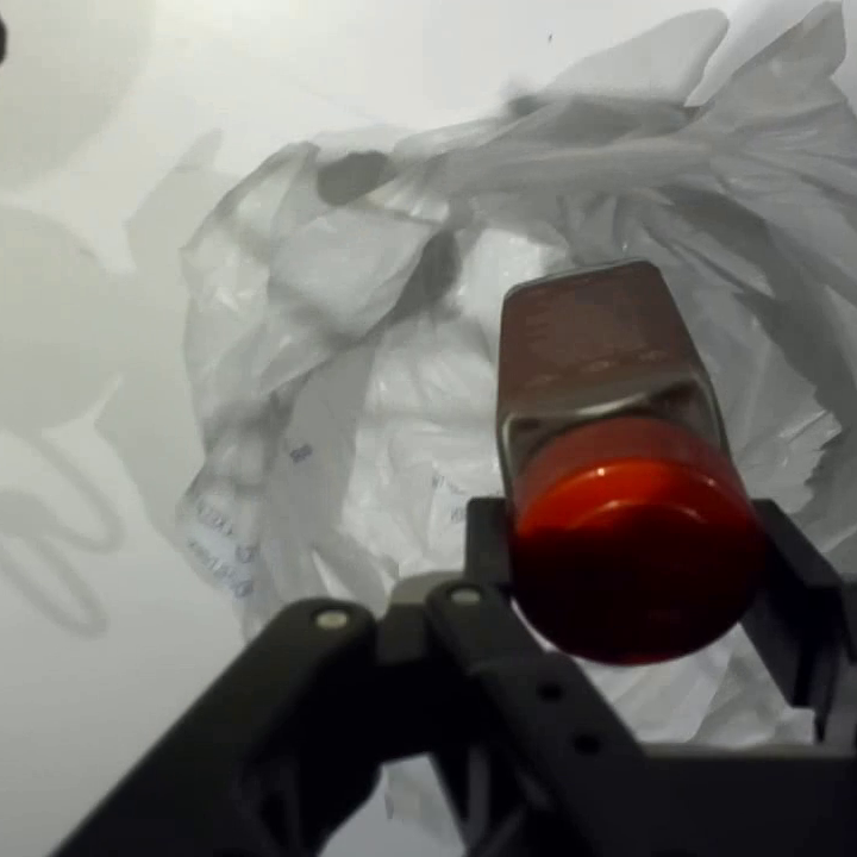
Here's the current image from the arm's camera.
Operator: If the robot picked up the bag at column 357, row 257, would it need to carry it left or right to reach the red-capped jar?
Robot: right
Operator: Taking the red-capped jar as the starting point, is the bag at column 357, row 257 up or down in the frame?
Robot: up
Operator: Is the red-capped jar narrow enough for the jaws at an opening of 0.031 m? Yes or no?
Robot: no
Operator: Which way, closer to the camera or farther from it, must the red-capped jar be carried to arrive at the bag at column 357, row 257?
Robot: farther
